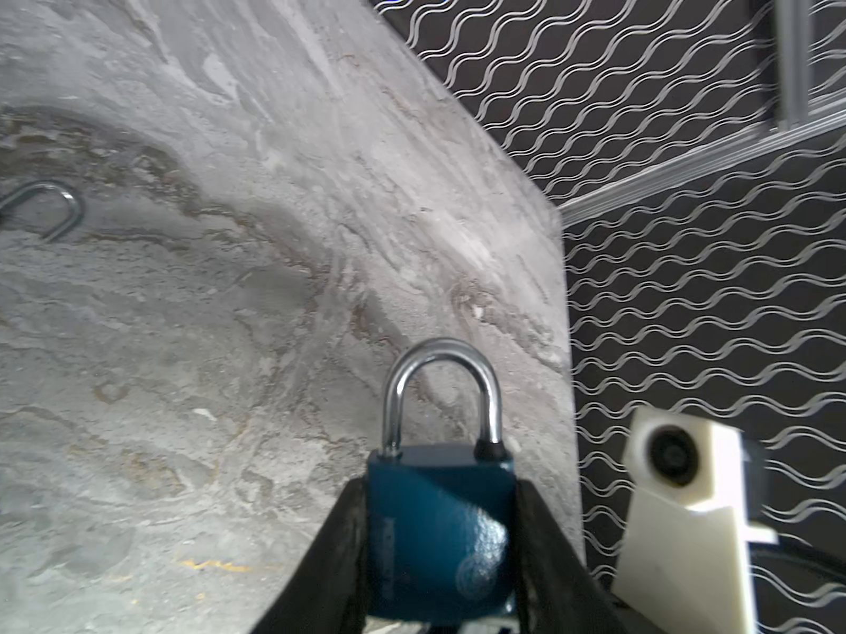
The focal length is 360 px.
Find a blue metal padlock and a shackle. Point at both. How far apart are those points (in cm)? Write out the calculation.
Blue metal padlock: pixel (439, 490), depth ≈ 8.3 cm
Shackle: pixel (436, 349), depth ≈ 9.2 cm
Difference across the image ≈ 3.0 cm
Depth difference = 9.2 - 8.3 = 0.9 cm
Straight-line distance = √(difference across the image² + depth difference²) = √(3.0² + 0.9²) = 3.1 cm
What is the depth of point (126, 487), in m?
0.202
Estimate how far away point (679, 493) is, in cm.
13.7
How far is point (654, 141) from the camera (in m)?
0.661
